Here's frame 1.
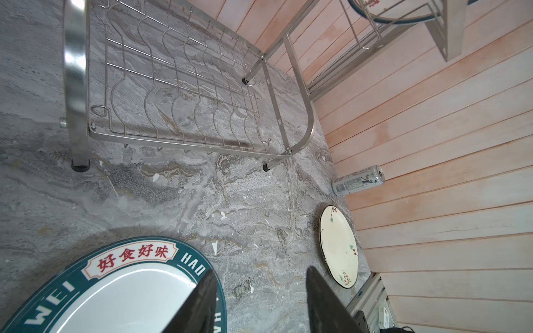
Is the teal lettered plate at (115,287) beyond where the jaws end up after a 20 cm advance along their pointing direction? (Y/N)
N.

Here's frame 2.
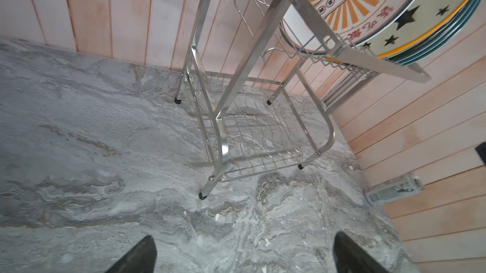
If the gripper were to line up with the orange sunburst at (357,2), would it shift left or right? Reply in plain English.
Hmm, right.

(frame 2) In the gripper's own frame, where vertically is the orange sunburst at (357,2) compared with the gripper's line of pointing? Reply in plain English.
Around 12.5 cm up, I think.

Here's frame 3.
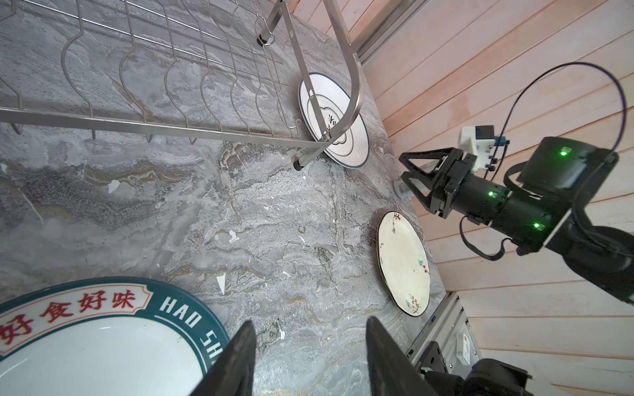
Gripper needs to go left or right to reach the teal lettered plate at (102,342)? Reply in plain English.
Left.

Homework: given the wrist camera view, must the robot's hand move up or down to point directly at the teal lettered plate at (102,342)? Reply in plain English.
In the picture, down.

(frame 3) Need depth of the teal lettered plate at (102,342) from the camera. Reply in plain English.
It's about 17.0 cm away.

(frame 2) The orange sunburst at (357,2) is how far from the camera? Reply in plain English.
Roughly 22.7 cm.

